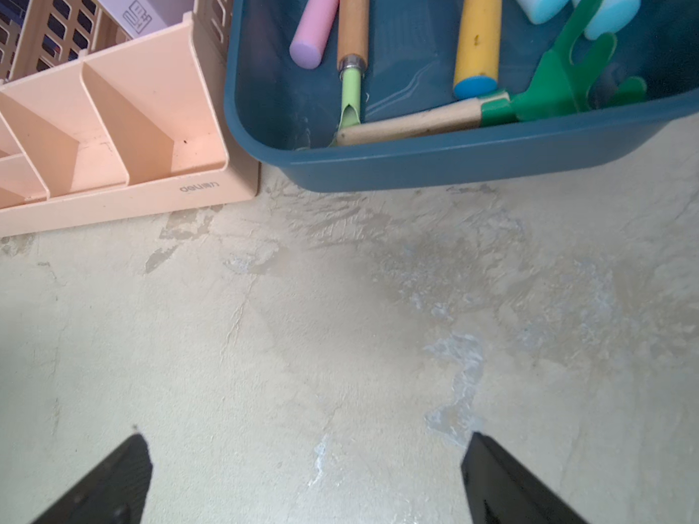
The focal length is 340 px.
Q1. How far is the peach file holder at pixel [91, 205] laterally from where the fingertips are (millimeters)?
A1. 178 millimeters to the left

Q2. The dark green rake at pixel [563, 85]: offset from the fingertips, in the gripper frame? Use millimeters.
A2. 155 millimeters to the right, 90 millimeters up, 173 millimeters forward

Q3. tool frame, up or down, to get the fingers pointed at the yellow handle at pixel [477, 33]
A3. up

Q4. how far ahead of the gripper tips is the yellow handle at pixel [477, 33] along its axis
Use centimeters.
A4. about 18.6 centimeters

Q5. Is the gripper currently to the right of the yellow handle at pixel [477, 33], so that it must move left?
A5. no

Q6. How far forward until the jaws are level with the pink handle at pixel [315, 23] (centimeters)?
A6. about 25.0 centimeters

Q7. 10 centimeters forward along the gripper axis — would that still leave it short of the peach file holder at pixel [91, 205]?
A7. yes

